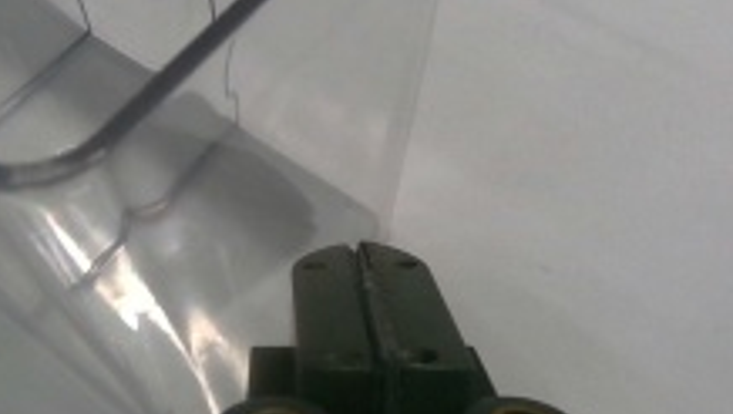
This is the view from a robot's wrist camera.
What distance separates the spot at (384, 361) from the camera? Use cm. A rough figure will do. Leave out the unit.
8
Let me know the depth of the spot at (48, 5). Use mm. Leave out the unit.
167
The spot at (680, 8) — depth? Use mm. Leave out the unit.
179
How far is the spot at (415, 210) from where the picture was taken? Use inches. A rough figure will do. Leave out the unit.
6
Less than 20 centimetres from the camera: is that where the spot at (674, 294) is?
Yes
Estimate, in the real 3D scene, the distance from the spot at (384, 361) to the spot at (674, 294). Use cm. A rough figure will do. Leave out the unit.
8
